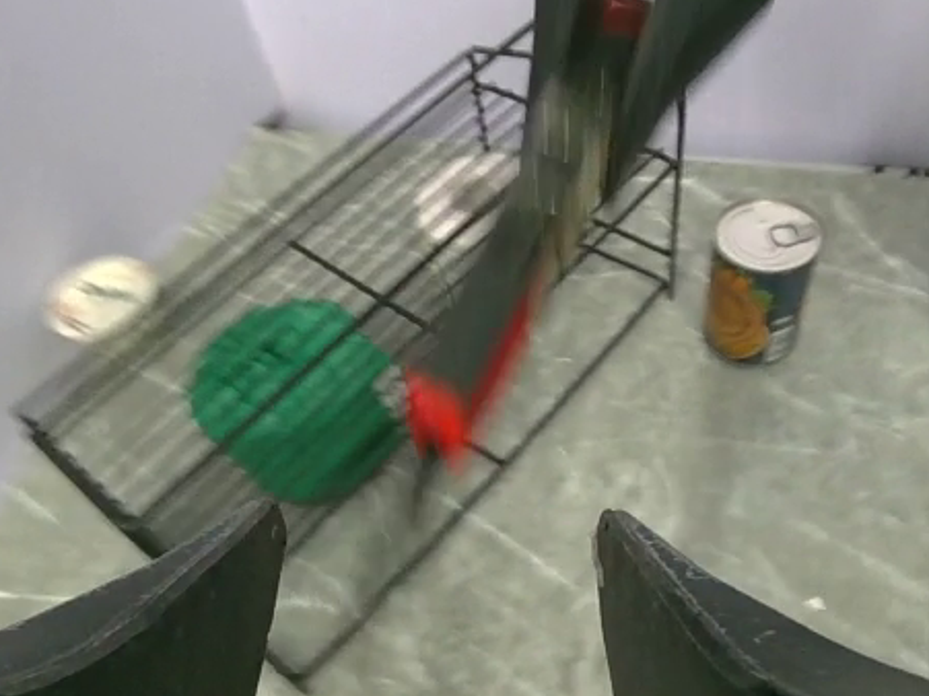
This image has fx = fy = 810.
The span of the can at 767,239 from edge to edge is 7 centimetres.
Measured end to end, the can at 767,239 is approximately 12 centimetres.
